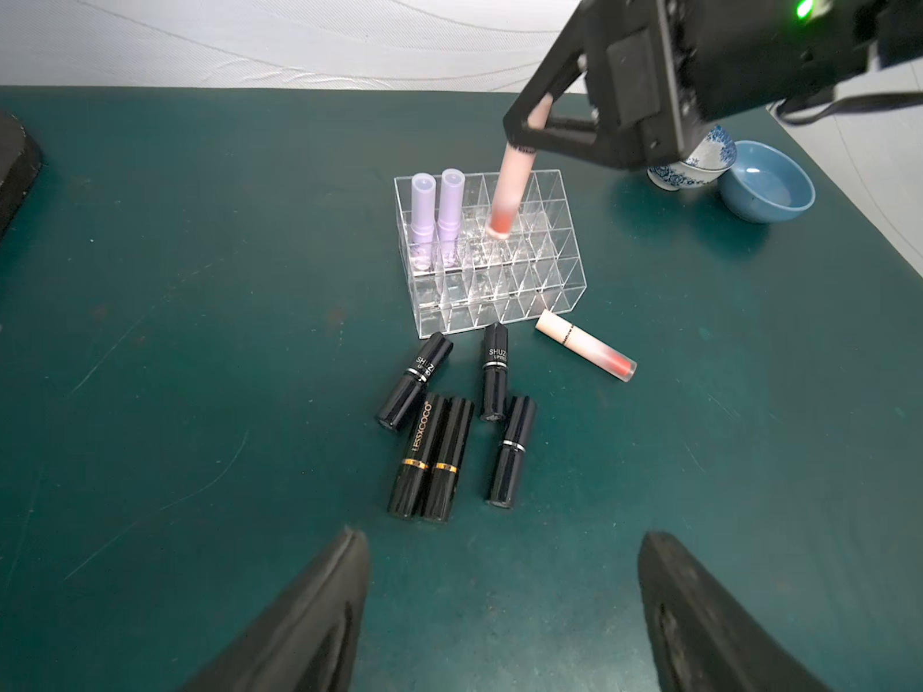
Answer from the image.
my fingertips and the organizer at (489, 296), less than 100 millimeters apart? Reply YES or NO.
NO

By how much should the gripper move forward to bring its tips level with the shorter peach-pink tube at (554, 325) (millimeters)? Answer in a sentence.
The fingertips would draw even with the shorter peach-pink tube at (554, 325) after a forward move of 240 millimeters.

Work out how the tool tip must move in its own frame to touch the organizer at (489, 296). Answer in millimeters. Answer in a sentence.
In the end effector's own frame, reaching the organizer at (489, 296) takes a move of 12 millimeters to the left, 36 millimeters down and 252 millimeters forward.

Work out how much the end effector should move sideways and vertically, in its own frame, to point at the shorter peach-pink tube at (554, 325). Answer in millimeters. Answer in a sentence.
To line the gripper up with the shorter peach-pink tube at (554, 325) in its own frame, it should move 44 millimeters to the right and 56 millimeters down.

